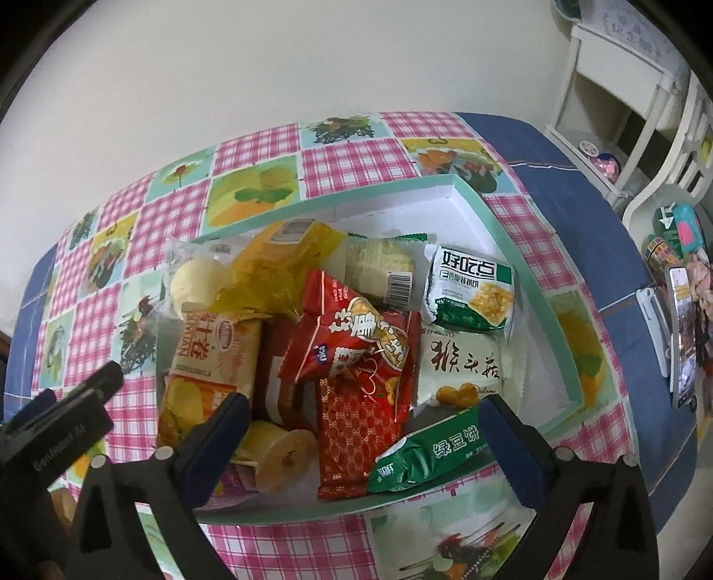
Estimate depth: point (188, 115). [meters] about 0.26 metres
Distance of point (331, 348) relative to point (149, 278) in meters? about 0.25 metres
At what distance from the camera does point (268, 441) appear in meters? about 0.13 metres
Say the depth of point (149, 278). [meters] about 0.24 metres
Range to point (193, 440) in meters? about 0.07 metres
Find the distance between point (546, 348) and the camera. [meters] about 0.17 metres
